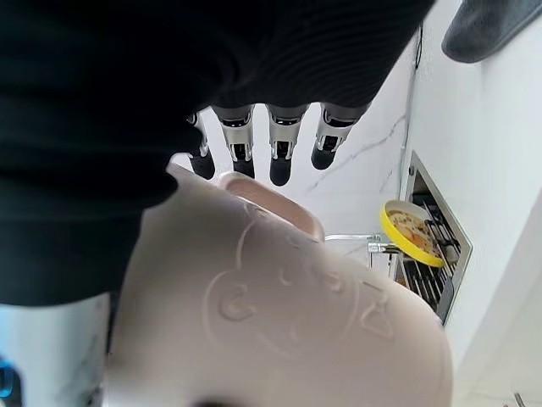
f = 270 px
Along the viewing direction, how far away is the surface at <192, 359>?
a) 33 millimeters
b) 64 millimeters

b

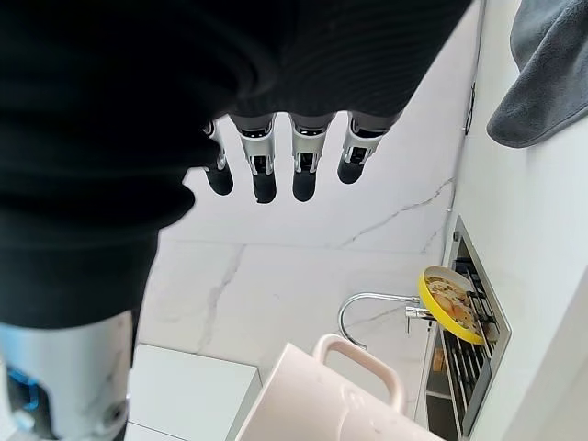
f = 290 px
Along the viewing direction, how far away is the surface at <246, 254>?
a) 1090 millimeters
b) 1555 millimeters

a

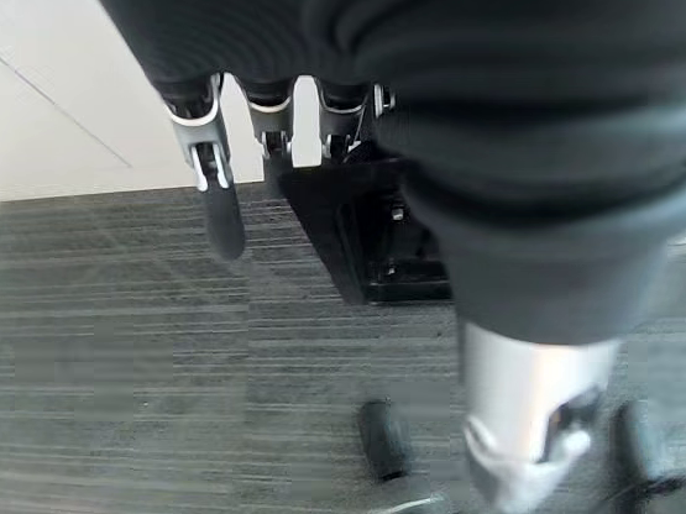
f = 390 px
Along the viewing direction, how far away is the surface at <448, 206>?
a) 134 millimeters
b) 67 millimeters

b

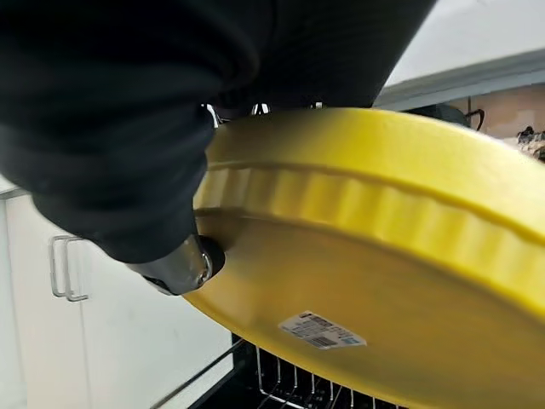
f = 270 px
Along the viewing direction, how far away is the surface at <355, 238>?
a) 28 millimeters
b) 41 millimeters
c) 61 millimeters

c

